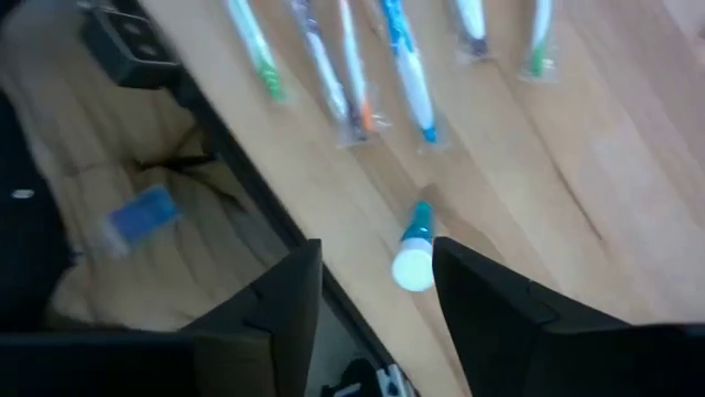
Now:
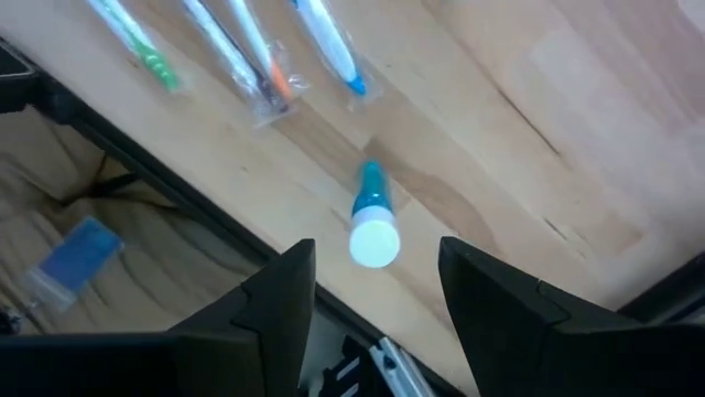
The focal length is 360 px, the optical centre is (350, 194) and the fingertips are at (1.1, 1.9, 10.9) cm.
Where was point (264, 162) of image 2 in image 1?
[334, 179]
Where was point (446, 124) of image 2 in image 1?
[500, 186]
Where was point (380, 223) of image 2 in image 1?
[424, 254]
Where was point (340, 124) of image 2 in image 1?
[408, 163]
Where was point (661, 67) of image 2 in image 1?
out of view
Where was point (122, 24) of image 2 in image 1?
[254, 43]
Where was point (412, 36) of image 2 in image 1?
[488, 105]
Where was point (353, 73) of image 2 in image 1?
[428, 123]
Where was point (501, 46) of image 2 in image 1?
[567, 132]
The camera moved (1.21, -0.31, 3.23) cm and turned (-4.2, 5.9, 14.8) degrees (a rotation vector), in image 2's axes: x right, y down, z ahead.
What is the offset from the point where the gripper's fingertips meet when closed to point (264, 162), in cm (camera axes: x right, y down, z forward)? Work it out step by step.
Match in image 1: (334, 179)
Lens distortion: small
Without the rotation = (334, 179) rotated by (4.2, -5.9, -14.8) degrees = (290, 162)
Parallax in x = 290 - 264 = 26 px
Pixels from centre = 290 - 350 = -60 px
Depth = (focal length · move right - pixels from centre · move ahead) / parallax = (360 · 1.21 - (-60) · 3.23) / 26 = (435.6 - (-193.8)) / 26 = 629.4 / 26 = 24.2 cm
Right of the camera = (x - centre x) · depth / focal length = (264 - 350) · 24.2 / 360 = -5.8 cm
Down from the camera = (y - centre y) · depth / focal length = (162 - 194) · 24.2 / 360 = -2.2 cm
From the fingertips = (right, down, depth) - fingertips = (-5.8, -2.2, 24.2) - (1.1, 1.9, 10.9) = (-6.9, -4.1, 13.3) cm
Between the fingers? no
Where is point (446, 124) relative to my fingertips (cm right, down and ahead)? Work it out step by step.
Match in image 1: (500, 186)
Lens distortion: small
Without the rotation = (500, 186) rotated by (4.2, -5.9, -14.8) degrees = (449, 128)
Parallax in y = 128 - 124 = 4 px, too small to triangulate
Depth ≈ 23.9 cm
Right of the camera = (x - centre x) · depth / focal length = (446 - 350) · 23.9 / 360 = 6.4 cm
Down from the camera = (y - centre y) · depth / focal length = (124 - 194) · 23.9 / 360 = -4.6 cm
From the fingertips = (right, down, depth) - fingertips = (6.4, -4.6, 23.9) - (1.1, 1.9, 10.9) = (5.3, -6.5, 13.0) cm
Between the fingers? no
